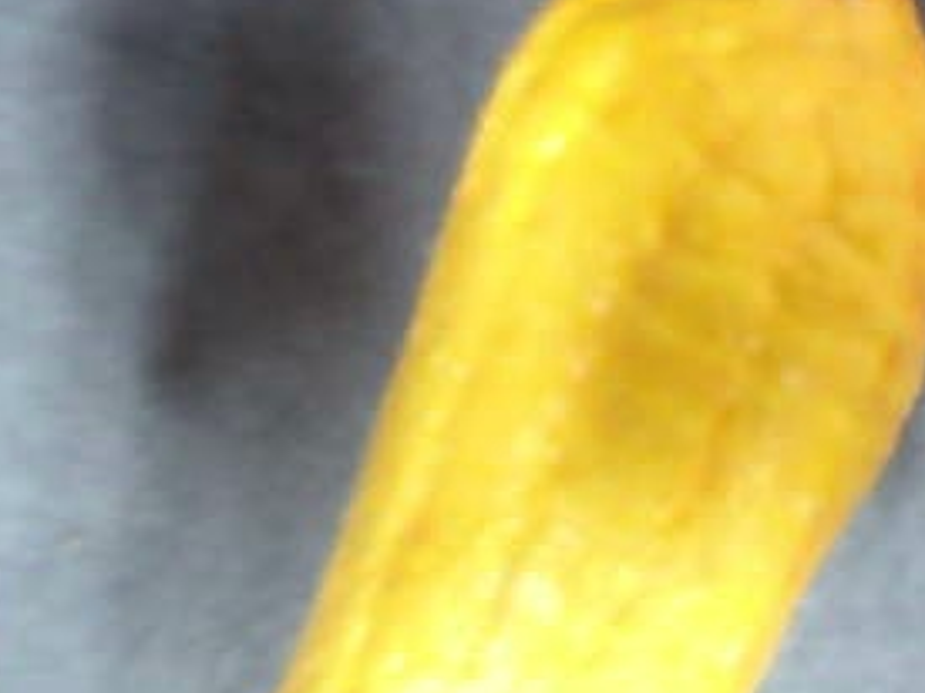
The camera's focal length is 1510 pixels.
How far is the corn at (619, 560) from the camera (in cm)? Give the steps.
Actual span ≈ 3.7 cm
Endpoints: (363, 465), (788, 623)
Span in the image = sqrt((788 - 363)^2 + (623 - 465)^2) = 453 px
Distance = focal length * actual span / span in the image = 1510 * 3.7 / 453 = 12.3 cm
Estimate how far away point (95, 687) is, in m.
0.161
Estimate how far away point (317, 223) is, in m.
0.149
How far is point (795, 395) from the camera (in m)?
0.112
